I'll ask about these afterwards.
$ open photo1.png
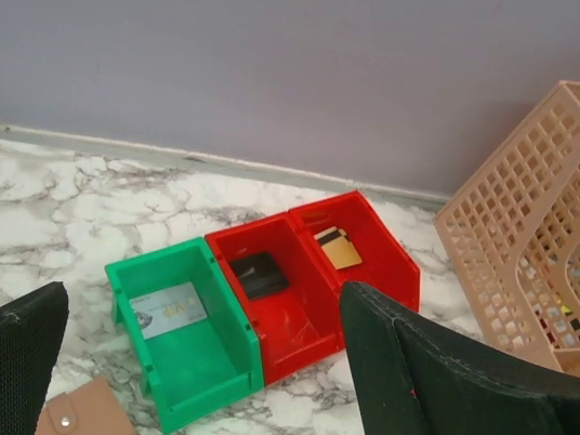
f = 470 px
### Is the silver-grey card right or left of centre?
Left

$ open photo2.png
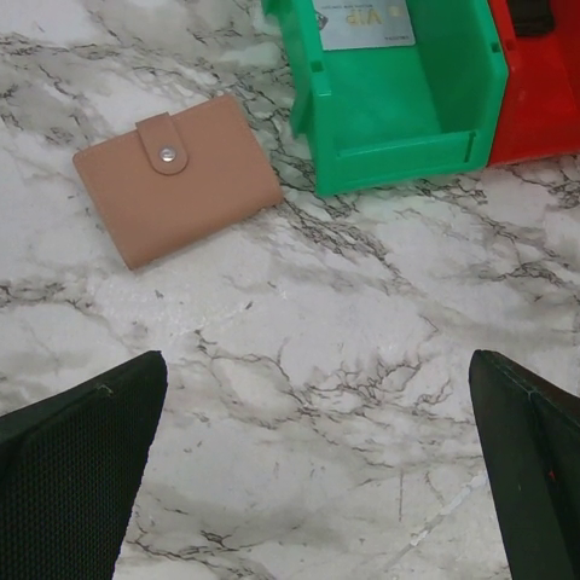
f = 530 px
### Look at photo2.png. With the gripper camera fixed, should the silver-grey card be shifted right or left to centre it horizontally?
Left

